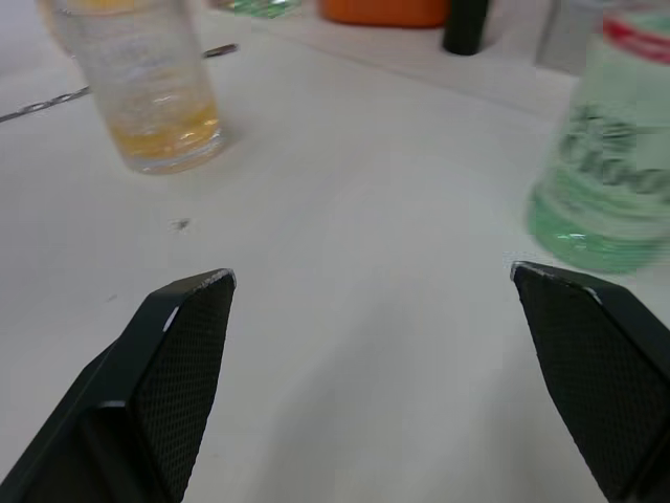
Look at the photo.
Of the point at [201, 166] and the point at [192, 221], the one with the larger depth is the point at [201, 166].
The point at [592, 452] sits 7.2 cm from the camera.
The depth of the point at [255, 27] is 42.7 cm.
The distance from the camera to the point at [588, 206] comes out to 17.0 cm.
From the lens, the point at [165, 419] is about 6.4 cm away.
